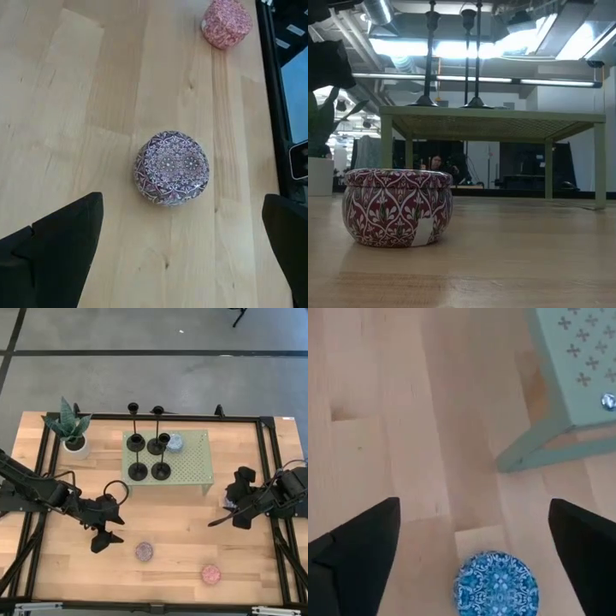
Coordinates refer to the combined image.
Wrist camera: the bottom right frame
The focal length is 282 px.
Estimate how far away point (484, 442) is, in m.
0.263
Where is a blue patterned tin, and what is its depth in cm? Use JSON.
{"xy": [496, 585], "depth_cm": 20.1}
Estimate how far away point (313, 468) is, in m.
0.237
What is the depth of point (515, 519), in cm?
25.1
